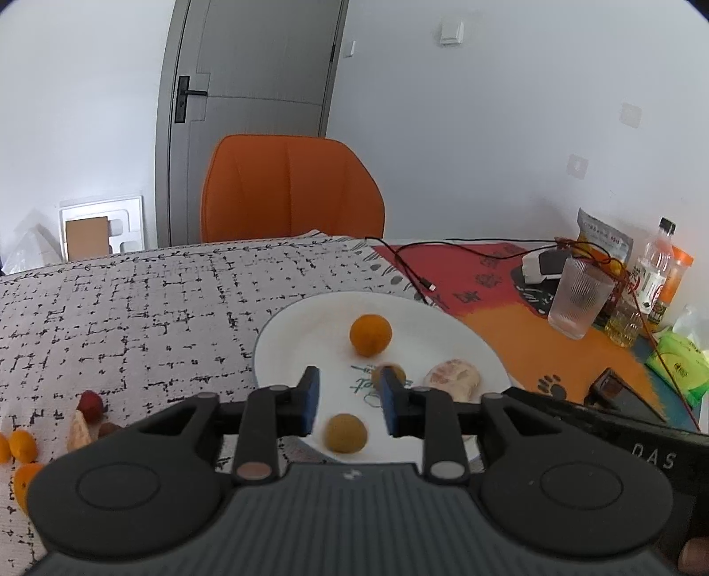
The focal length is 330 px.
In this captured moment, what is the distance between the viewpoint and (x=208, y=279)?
371 mm

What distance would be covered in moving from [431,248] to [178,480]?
0.61m

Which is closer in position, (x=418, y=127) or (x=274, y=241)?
(x=274, y=241)

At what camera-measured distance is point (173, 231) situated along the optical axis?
1.49 meters

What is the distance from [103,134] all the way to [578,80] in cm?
180.7

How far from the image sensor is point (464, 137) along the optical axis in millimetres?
901

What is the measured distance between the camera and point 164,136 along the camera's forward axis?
1233mm

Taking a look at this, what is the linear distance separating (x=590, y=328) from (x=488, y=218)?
20.50 inches

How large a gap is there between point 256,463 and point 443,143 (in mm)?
1116

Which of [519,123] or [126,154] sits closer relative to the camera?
[519,123]

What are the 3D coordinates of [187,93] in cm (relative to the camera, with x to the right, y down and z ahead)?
(-76.6, -94.6, 118.0)

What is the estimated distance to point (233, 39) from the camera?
1.14m

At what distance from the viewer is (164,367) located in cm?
24.1

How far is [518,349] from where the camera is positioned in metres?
0.37

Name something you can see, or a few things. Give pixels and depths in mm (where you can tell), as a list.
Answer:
- white plate [275, 328]: 263 mm
- patterned cloth [133, 301]: 308 mm
- brown longan [346, 433]

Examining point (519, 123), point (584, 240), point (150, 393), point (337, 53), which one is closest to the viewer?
point (150, 393)

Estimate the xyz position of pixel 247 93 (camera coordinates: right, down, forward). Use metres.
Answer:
(-0.506, -0.989, 1.333)

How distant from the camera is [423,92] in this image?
1001mm
